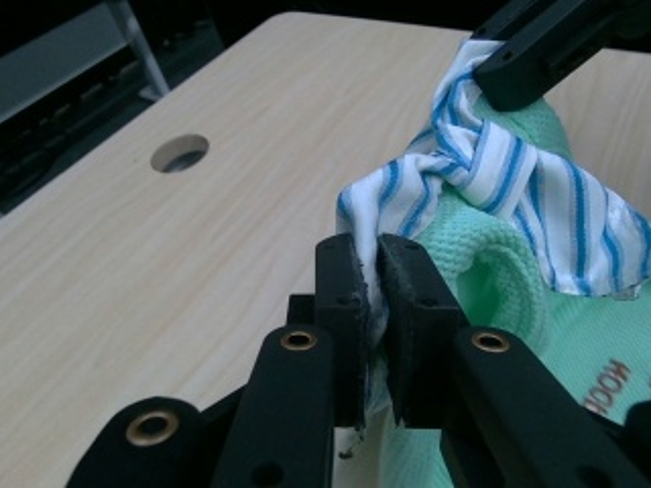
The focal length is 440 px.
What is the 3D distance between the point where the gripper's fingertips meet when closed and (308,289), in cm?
14.3

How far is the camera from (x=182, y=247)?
293 millimetres

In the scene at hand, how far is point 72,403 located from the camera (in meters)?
0.232

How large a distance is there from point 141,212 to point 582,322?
11.32 inches

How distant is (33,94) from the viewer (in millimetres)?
1411

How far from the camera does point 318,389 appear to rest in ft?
0.196

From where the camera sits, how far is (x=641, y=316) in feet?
0.689

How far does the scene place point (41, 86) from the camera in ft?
4.659

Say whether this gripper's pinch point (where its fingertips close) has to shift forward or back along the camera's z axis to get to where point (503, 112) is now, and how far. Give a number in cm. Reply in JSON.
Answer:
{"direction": "forward", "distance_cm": 3.6}

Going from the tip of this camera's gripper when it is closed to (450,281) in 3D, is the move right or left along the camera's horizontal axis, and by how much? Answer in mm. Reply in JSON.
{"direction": "right", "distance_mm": 20}

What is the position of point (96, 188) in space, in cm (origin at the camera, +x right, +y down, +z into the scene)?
(-18.2, -4.5, 35.0)

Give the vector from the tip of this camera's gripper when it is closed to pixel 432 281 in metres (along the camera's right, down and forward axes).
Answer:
(0.010, -0.001, -0.032)

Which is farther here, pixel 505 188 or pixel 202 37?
pixel 202 37

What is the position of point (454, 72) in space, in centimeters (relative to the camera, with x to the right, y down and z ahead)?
(4.3, -5.7, 14.7)

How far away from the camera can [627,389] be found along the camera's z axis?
0.627 feet

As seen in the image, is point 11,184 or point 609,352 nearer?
point 609,352

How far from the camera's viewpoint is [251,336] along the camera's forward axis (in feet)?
0.788

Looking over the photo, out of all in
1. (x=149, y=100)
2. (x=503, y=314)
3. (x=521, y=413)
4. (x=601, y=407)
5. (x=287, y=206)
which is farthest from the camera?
(x=149, y=100)

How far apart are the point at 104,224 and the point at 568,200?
30.3 centimetres

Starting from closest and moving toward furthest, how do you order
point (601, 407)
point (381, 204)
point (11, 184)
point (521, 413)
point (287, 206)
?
point (521, 413) → point (381, 204) → point (601, 407) → point (287, 206) → point (11, 184)

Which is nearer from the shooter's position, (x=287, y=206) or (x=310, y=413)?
(x=310, y=413)

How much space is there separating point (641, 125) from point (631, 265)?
0.243 meters

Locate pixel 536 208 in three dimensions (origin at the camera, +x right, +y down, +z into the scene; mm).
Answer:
(57, -10, 120)

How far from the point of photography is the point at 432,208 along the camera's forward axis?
0.357 ft

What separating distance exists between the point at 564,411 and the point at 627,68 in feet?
1.258

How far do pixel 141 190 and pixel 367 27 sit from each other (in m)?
0.277

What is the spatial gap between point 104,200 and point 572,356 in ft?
1.070
